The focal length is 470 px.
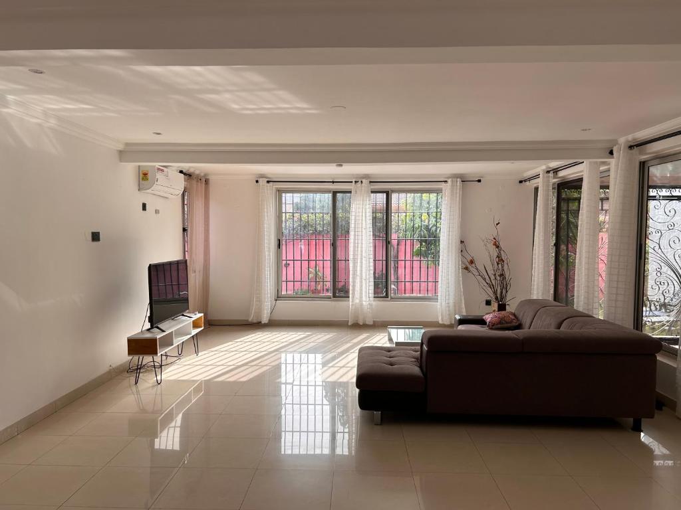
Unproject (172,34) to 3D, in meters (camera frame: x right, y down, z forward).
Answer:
(-0.80, -1.06, 2.26)

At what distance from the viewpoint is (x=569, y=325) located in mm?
4191

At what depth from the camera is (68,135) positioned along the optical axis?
4.24 metres

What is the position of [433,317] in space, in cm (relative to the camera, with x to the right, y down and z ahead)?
(153, 103, 777)

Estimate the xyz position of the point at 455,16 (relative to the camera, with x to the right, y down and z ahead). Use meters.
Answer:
(0.54, -1.12, 2.21)

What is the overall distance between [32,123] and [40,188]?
0.52 metres

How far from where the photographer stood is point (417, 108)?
3.69 metres

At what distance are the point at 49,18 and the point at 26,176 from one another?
1.85 metres

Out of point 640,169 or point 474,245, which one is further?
point 474,245

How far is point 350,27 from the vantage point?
2.23 meters

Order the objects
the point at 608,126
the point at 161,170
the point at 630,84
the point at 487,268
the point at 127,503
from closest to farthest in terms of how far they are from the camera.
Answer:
the point at 127,503 → the point at 630,84 → the point at 608,126 → the point at 161,170 → the point at 487,268

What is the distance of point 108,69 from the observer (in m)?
2.83

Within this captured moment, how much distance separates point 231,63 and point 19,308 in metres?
2.63

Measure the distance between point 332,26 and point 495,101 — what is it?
5.70ft

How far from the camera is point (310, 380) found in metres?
4.92

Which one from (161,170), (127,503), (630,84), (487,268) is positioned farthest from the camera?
(487,268)

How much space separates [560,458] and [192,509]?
2.38 m

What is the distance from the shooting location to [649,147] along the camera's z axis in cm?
442

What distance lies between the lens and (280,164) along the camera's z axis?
17.4ft

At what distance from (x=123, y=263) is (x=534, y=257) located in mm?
5190

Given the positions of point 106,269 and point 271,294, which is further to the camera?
point 271,294

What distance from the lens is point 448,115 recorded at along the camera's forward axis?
3885mm

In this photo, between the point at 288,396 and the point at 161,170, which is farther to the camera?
the point at 161,170
